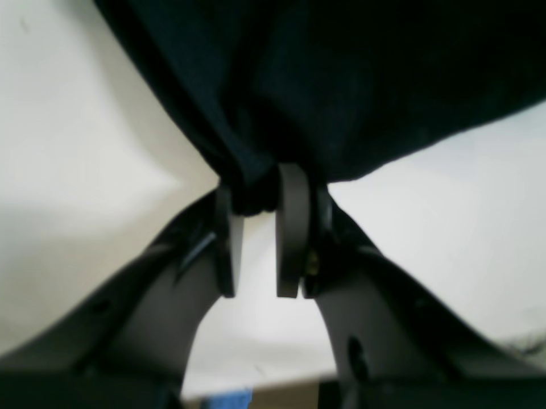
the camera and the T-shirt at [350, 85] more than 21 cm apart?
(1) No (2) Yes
1
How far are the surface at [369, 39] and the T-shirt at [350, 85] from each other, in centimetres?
1.8 cm
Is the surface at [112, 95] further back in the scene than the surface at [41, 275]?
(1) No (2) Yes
1
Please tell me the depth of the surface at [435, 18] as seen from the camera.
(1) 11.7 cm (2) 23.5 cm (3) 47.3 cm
1
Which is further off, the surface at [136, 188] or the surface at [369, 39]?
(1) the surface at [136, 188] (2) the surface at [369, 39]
1
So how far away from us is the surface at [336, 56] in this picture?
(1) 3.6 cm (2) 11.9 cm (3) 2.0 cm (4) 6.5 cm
2
